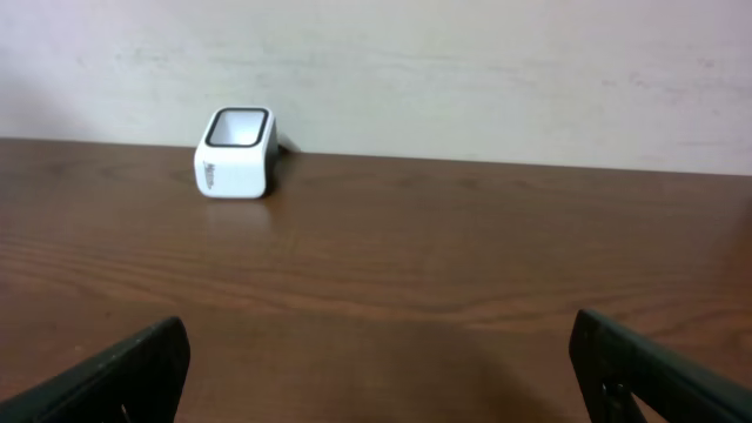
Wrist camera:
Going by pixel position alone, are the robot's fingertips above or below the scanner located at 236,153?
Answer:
below
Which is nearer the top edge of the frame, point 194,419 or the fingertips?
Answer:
the fingertips
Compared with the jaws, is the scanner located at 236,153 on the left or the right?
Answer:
left
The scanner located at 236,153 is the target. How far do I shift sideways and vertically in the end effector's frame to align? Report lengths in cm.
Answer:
16.4 cm to the left / 5.6 cm down
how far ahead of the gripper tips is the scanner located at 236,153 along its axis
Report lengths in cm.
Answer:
~36.8 cm
